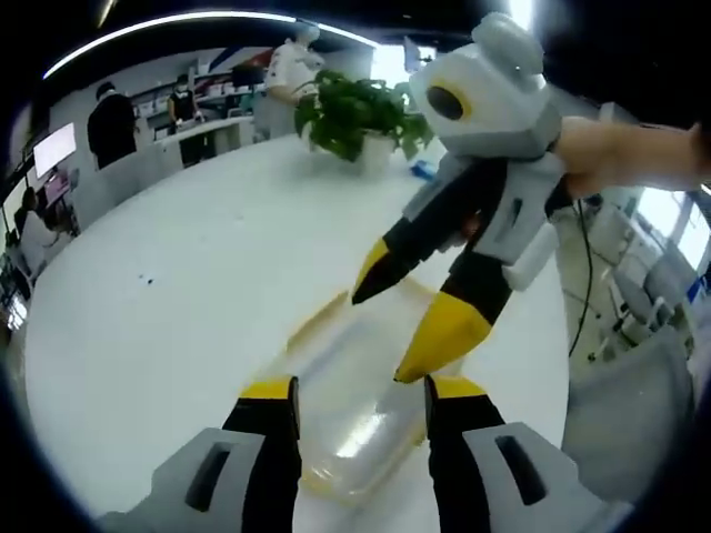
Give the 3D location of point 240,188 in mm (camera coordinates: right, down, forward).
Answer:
(-301, -195, 507)

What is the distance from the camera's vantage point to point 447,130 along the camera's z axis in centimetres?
11.5

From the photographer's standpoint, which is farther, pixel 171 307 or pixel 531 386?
pixel 171 307

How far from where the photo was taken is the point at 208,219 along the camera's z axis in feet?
1.288

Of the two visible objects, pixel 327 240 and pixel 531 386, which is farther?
pixel 327 240

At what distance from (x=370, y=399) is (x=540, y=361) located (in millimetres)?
222

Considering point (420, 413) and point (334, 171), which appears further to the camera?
point (334, 171)

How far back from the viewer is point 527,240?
8.0 centimetres

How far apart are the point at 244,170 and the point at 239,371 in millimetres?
621

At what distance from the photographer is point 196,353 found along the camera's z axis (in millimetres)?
196

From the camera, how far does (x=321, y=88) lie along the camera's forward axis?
0.433 metres

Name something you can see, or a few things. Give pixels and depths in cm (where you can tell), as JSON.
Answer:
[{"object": "round white table", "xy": [167, 278], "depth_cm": 26.7}, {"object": "potted plant", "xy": [356, 111], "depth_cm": 44.5}, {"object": "clear plastic container", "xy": [346, 383]}]

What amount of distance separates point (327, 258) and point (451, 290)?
253 millimetres

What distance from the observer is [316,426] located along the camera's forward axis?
16.6 cm

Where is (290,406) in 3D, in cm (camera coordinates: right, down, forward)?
(-2.8, 5.4, 7.7)

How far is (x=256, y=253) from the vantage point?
0.327 metres

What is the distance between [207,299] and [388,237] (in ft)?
0.796

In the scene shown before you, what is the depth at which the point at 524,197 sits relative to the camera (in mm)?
85
